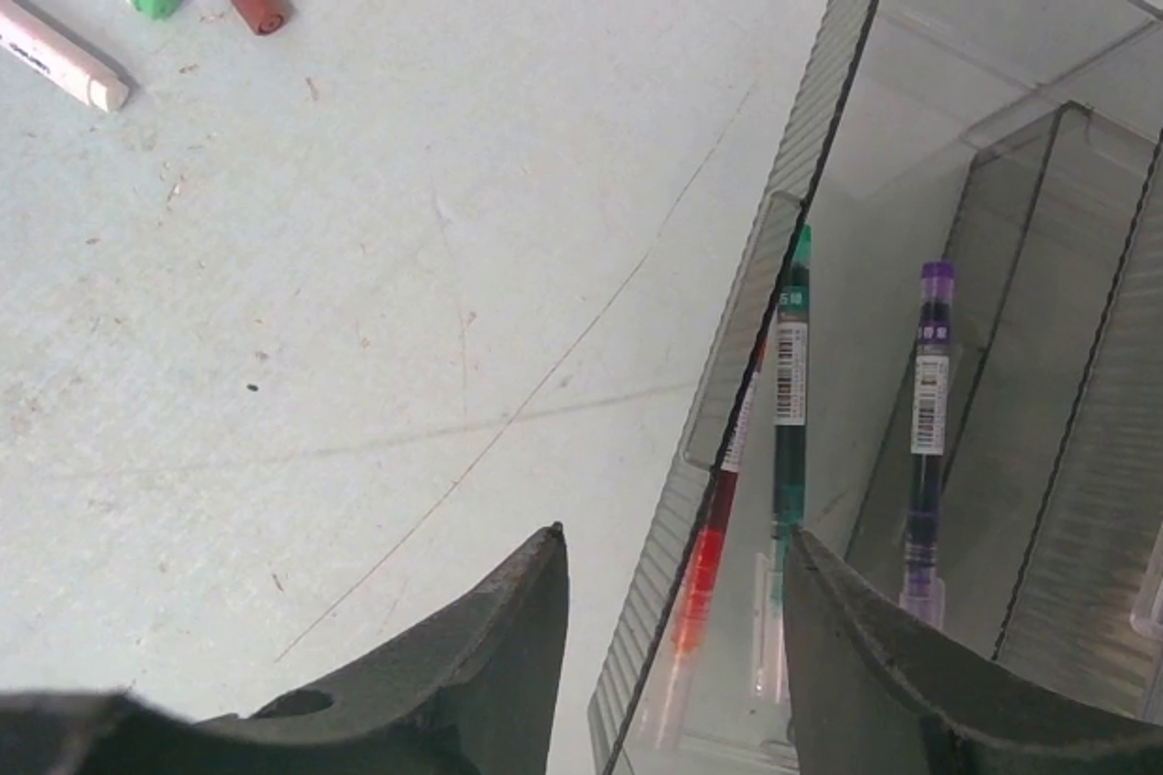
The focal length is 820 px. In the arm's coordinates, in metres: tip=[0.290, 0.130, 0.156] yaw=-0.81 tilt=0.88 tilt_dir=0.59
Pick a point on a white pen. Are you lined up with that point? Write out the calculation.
White pen: pixel (102, 94)
Spot straight below the gripper: (593, 485)
Offset right in the image ≈ -0.153 m
Offset up in the image ≈ 0.124 m
Image right, in the arm's axes = (cos(yaw), sin(yaw)) = (cos(-0.81), sin(-0.81)) = (0.689, -0.724)
Image up, in the arm's axes = (-sin(yaw), cos(yaw)) = (0.724, 0.689)
Move = offset right * image right + offset up * image up = -0.153 * (0.689, -0.724) + 0.124 * (0.724, 0.689) = (-0.016, 0.196) m
New position = tip + move = (0.290, 0.130) + (-0.016, 0.196) = (0.274, 0.326) m
Distance to move = sqrt((-0.016)^2 + 0.196^2) = 0.197 m
Lined up (within 0.02 m)? 0.197 >= 0.02, so no
